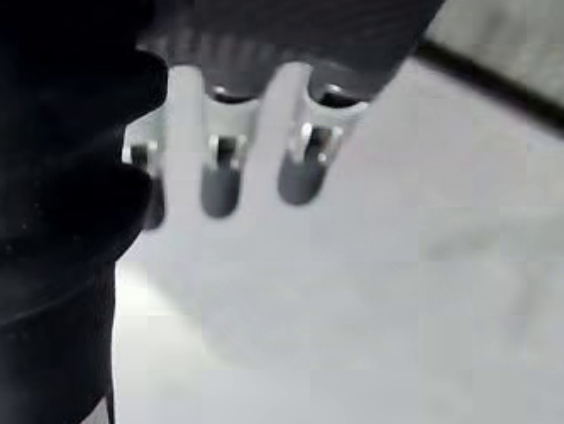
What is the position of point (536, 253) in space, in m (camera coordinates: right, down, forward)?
(0.229, 0.040, 0.522)

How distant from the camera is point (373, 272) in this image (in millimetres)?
486

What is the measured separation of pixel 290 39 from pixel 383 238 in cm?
44.9

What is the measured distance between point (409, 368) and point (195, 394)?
6.70 inches

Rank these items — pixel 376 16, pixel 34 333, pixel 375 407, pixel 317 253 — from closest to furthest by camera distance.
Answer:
pixel 34 333 < pixel 376 16 < pixel 375 407 < pixel 317 253

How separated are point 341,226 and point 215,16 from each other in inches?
17.92

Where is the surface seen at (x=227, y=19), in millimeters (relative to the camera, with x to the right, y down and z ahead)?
(-8, -27, 73)

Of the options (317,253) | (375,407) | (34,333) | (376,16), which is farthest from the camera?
(317,253)

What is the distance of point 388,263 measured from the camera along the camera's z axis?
0.494m

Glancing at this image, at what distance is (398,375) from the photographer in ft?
1.369

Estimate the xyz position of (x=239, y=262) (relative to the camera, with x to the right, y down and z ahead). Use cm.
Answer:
(-4.0, 4.6, 47.7)

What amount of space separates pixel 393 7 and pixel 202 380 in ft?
1.178

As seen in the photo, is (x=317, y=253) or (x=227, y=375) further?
(x=317, y=253)

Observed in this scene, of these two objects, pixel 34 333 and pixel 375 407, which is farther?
pixel 375 407

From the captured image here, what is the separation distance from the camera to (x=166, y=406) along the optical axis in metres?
0.373

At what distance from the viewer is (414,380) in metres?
0.416

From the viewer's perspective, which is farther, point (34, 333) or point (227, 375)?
point (227, 375)

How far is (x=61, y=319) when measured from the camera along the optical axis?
0.057 metres

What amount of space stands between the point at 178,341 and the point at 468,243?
0.290 metres

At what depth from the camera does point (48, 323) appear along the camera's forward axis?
0.055 m

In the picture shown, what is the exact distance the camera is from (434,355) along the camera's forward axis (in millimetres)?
434

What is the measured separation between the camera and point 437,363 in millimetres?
429

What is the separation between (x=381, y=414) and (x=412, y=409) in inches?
0.95
